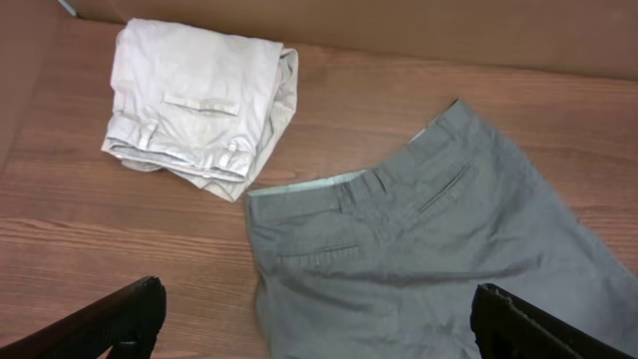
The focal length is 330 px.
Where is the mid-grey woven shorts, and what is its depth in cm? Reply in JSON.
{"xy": [380, 239], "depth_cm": 51.4}
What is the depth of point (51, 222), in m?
0.497
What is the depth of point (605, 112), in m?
0.600
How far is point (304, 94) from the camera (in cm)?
58.0
